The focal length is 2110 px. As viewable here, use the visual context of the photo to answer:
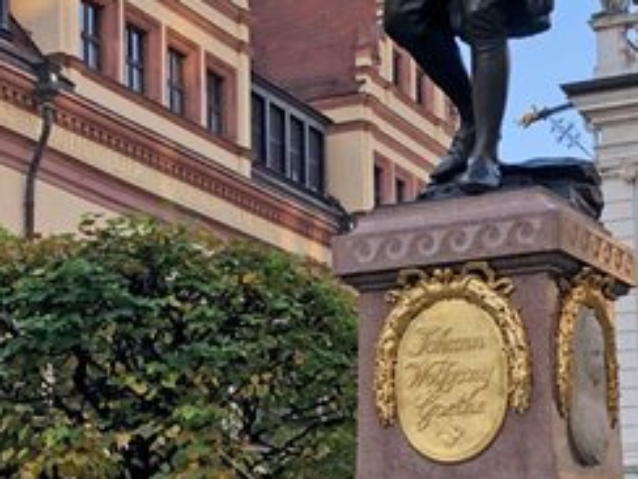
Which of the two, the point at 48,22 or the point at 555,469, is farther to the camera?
the point at 48,22

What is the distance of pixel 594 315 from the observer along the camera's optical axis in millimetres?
9219

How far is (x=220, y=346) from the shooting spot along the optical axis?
60.1 feet

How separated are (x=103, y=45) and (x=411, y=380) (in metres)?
25.2

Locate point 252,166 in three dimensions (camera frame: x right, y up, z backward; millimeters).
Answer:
(-1248, 1372, -39610)

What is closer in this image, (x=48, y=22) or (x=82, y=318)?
(x=82, y=318)

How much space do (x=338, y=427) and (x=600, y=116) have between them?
569 inches

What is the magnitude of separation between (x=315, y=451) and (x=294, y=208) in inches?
845

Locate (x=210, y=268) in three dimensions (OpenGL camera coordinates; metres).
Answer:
(-0.96, -0.25, -18.80)

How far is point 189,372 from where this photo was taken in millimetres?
18093

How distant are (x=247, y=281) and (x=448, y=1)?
9.12 m

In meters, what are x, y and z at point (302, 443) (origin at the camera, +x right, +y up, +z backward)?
(-0.15, -1.80, -18.85)

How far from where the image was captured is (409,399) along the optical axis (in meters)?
8.95

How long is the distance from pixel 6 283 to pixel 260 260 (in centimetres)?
225

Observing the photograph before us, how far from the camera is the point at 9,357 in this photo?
60.0ft

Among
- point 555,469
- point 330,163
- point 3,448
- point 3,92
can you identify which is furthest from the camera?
point 330,163

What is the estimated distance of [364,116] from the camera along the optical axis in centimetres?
4423

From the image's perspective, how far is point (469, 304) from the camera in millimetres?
8874

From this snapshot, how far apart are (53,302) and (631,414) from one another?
15.2 m

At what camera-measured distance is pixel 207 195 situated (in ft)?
121

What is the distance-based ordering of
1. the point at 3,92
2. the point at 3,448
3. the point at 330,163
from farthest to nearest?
the point at 330,163
the point at 3,92
the point at 3,448

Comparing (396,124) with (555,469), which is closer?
(555,469)

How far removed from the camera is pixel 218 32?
37491 millimetres
